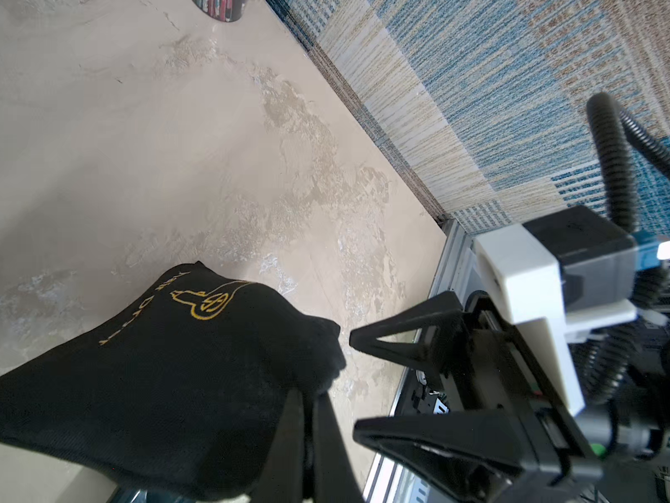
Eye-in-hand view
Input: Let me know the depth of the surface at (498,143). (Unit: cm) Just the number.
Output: 49.0
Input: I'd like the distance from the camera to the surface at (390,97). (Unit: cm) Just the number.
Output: 51.8
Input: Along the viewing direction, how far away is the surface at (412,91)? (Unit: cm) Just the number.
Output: 49.4
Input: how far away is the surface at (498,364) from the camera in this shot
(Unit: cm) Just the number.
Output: 16.6
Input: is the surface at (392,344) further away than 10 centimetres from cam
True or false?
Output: True
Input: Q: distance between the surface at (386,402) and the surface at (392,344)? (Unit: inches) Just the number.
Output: 11.0
